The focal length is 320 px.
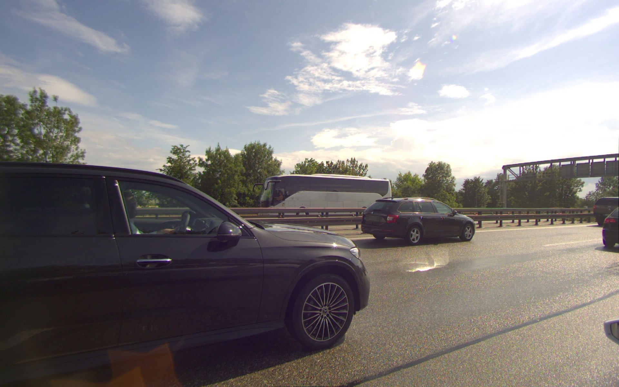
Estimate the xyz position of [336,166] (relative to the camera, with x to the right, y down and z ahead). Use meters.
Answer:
(3.31, -3.68, 42.11)

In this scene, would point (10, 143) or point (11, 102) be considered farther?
point (10, 143)

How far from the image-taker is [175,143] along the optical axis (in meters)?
43.0

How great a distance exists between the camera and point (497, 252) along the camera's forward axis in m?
8.73

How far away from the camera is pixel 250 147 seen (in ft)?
135

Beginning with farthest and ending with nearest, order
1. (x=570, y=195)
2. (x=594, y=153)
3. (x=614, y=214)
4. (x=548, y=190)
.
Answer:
(x=570, y=195)
(x=548, y=190)
(x=594, y=153)
(x=614, y=214)

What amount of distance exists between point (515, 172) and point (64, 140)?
209 feet

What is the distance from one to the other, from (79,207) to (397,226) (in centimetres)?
832

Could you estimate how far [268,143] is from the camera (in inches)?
1680

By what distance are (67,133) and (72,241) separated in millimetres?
36315

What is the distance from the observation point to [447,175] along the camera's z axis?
2263 inches

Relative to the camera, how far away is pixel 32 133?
27019 mm

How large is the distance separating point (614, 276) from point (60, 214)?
9064 millimetres

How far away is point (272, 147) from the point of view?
4302 centimetres

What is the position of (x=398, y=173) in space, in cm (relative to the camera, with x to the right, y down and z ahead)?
(1849, -464, 6756)

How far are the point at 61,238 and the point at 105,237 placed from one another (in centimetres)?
73

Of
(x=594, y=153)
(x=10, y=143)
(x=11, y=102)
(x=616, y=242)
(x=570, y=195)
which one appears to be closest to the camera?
(x=616, y=242)

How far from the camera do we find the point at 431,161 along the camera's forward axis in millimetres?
57391

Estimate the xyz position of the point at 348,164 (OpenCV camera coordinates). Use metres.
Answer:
(5.53, -4.53, 47.57)

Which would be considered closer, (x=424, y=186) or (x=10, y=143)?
(x=10, y=143)

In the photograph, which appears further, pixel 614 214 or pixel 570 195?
pixel 570 195

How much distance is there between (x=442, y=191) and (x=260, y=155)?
31223mm

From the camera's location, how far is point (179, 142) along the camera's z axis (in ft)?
141
